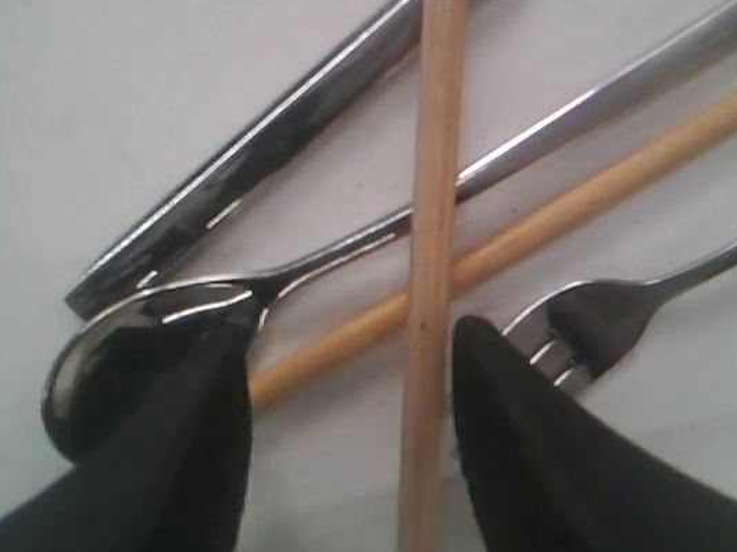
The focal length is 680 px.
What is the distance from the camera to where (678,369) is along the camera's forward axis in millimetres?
155

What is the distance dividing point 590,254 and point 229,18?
0.284 feet

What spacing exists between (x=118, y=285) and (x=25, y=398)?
0.032 m

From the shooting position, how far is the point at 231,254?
0.455 ft

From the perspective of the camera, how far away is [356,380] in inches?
5.64

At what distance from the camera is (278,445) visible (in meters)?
0.146

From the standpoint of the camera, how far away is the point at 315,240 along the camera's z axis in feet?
0.458

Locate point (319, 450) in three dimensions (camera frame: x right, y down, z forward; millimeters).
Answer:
(-10, 36, 147)

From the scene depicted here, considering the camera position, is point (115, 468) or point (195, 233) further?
point (195, 233)

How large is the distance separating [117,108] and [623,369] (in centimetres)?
11.8

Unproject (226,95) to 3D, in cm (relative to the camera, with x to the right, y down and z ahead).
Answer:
(-2.8, -3.6, 13.3)

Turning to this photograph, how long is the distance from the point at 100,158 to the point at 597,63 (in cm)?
10.1

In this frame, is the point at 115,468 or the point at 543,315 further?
the point at 543,315

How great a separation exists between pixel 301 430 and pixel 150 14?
0.292 ft

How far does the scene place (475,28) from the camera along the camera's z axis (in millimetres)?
134

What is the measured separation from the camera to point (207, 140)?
5.31 inches

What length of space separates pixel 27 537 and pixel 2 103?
9.3 centimetres

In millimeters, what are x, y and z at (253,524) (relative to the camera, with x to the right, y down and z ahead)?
(-25, 53, 149)

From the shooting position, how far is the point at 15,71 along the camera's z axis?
0.128 metres

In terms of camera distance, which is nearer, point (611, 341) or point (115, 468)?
point (115, 468)

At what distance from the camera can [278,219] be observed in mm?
138
